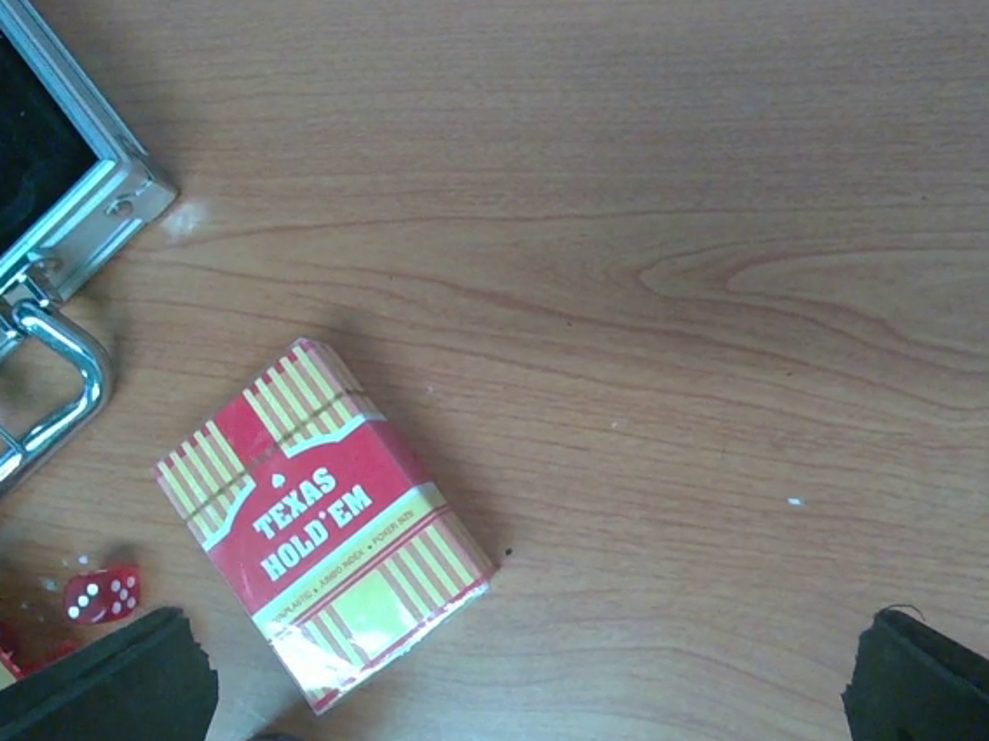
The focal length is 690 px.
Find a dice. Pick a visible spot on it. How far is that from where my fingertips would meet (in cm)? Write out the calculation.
Where the fingertips would meet: at (526, 645), depth ≈ 9.5 cm
Dice: at (102, 595), depth ≈ 21.4 cm
Forward = object depth − fingertip depth = 21.4 − 9.5 = 11.9 cm
Right of the fingertips ≈ -13.3 cm
Down from the fingertips ≈ 2.7 cm
Distance = √(forward² + right² + down²) = √(11.9² + (-13.3)² + 2.7²) = 18.0 cm
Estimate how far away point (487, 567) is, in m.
0.199
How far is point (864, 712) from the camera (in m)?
0.089
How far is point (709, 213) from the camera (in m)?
0.207
